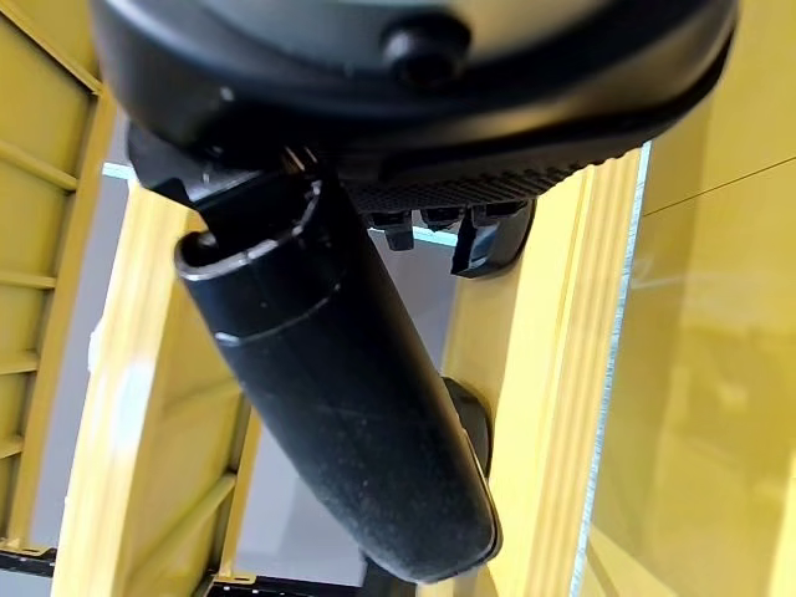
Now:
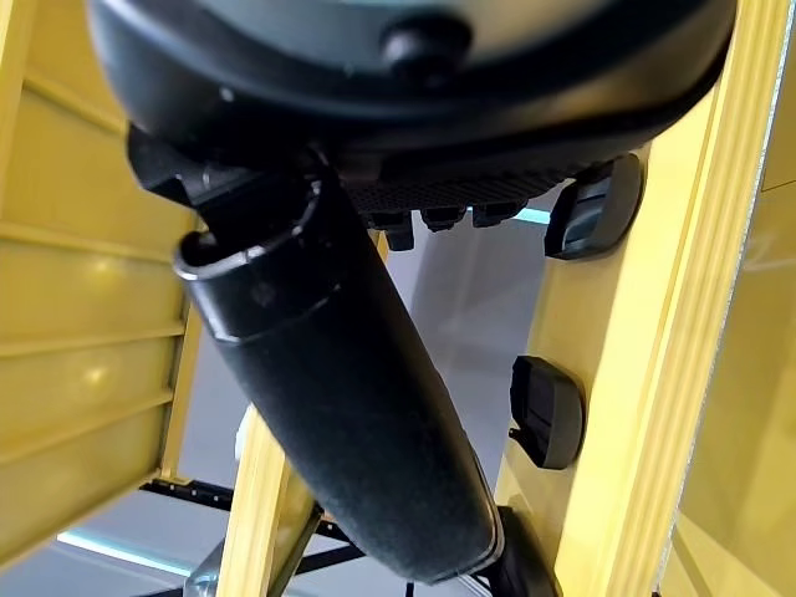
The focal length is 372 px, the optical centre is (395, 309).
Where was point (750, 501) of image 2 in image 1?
[653, 510]
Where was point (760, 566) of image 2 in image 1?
[668, 577]
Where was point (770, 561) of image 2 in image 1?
[677, 571]
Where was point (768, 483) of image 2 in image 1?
[667, 491]
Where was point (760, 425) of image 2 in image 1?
[655, 434]
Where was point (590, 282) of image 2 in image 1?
[492, 301]
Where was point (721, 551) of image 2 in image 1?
[632, 563]
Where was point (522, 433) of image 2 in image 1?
hidden
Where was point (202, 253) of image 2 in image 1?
on the gripper
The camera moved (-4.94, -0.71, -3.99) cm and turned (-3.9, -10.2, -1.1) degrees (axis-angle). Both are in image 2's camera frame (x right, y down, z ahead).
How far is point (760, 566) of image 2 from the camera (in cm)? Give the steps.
Match in image 1: (668, 577)
Lens distortion: too large to triangulate
Depth by eye ≈ 57.0 cm
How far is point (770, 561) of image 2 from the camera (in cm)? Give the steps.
Match in image 1: (677, 571)
Lens distortion: too large to triangulate
Depth by eye ≈ 55.7 cm
